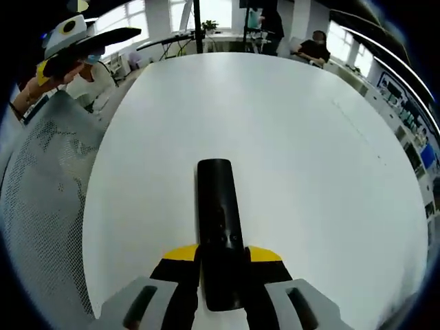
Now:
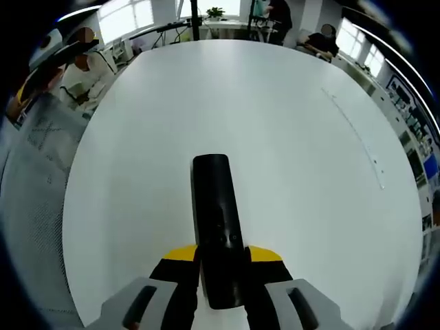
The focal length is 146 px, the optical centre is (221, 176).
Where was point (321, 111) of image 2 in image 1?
[332, 117]
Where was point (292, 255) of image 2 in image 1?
[337, 236]
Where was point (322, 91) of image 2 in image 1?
[328, 99]
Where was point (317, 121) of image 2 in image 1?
[332, 126]
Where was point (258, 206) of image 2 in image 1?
[308, 198]
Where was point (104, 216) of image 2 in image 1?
[149, 227]
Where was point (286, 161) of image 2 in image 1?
[318, 161]
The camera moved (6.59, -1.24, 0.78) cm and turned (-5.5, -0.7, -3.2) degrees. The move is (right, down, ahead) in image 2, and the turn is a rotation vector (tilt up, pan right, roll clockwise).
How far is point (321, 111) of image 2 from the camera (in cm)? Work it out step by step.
In image 1: (332, 117)
Lens distortion: too large to triangulate
Depth: about 21.8 cm
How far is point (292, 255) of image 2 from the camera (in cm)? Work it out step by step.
In image 1: (337, 236)
Lens distortion: too large to triangulate
Depth: about 11.9 cm
